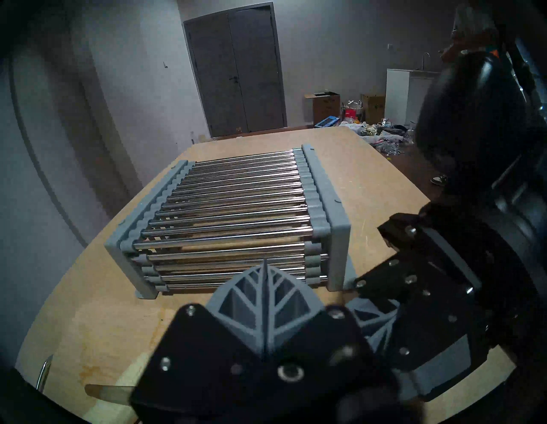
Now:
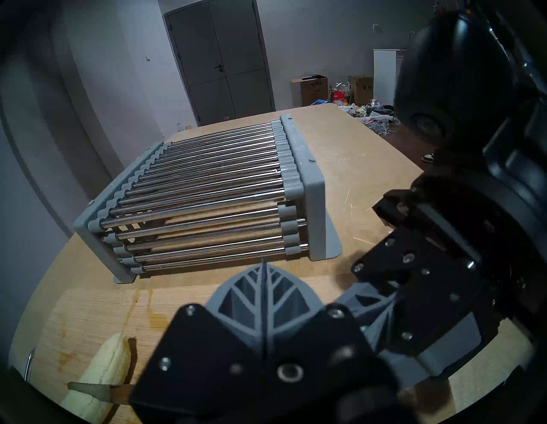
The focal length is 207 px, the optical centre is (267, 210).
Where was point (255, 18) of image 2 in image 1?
[273, 33]
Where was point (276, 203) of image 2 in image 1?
[303, 239]
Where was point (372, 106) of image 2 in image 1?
[383, 125]
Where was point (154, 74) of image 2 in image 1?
[170, 81]
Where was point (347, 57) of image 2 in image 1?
[360, 75]
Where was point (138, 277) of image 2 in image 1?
[161, 294]
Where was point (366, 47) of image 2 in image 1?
[379, 66]
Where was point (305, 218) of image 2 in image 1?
[328, 254]
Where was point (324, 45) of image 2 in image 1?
[338, 63]
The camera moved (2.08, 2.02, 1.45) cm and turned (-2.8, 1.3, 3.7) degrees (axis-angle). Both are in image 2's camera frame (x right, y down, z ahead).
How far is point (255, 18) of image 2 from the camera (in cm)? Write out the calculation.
Match in image 1: (273, 33)
Lens distortion: too large to triangulate
Estimated depth ≈ 294.6 cm
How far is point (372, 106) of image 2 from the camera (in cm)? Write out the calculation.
Match in image 1: (383, 125)
Lens distortion: too large to triangulate
Estimated depth ≈ 281.1 cm
